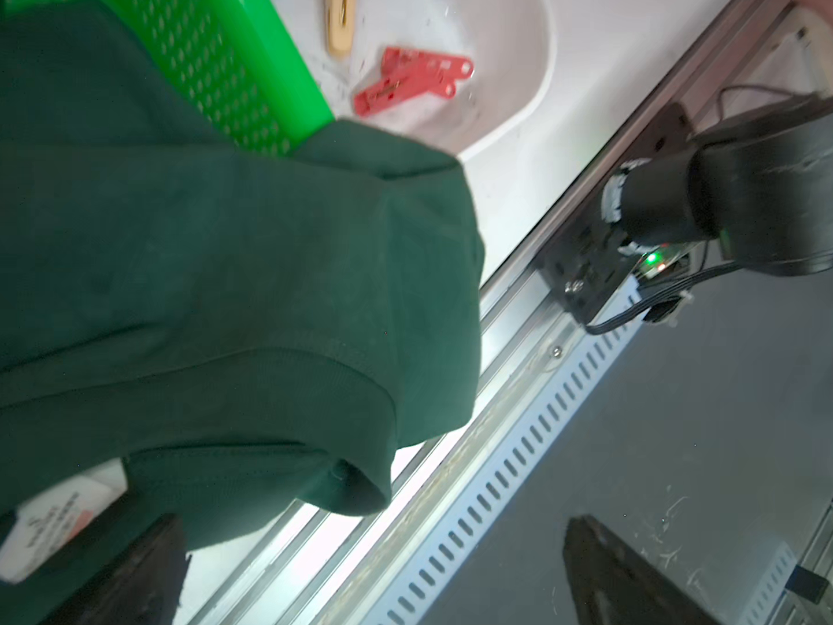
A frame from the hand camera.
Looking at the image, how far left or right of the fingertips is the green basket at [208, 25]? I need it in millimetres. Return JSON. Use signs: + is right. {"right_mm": -64}
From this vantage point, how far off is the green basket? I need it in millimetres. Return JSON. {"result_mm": 152}
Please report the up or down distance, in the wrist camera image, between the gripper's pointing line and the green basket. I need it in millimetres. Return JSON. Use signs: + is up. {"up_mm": 115}
